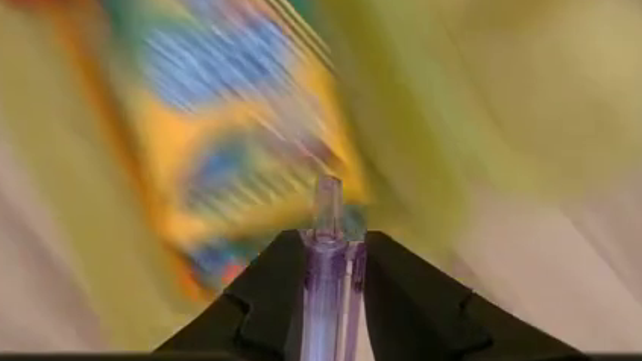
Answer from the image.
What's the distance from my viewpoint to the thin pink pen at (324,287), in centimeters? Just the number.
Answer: 11.0
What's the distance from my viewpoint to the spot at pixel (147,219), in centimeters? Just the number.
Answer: 20.6
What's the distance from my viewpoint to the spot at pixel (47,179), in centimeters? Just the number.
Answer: 20.6
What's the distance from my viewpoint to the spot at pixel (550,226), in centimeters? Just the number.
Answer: 21.0
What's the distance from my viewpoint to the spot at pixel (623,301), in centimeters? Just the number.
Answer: 21.3
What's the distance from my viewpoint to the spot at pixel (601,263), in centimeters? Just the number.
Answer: 21.2
